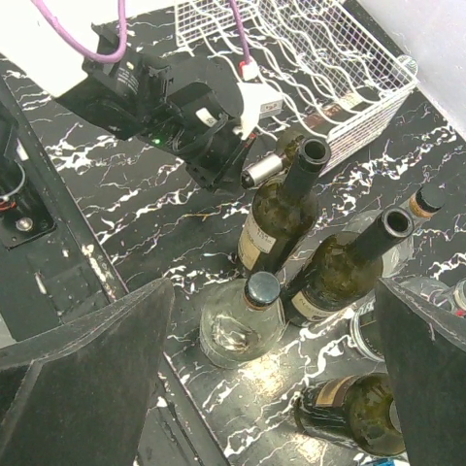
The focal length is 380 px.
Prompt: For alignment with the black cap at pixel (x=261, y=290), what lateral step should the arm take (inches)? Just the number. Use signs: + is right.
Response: -0.4

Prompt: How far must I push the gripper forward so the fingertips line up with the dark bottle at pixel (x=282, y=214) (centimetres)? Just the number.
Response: 18.8

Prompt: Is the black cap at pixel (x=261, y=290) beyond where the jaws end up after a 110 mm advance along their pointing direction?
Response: no

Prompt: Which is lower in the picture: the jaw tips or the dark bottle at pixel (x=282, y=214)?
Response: the jaw tips

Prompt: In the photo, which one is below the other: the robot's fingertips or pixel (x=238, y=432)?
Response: pixel (x=238, y=432)

